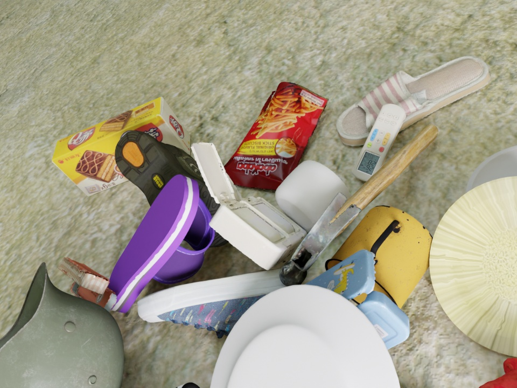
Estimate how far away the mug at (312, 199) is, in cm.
69.8
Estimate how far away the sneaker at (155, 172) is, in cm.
81.1
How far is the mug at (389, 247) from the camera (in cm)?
57.1
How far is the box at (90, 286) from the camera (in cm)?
72.8
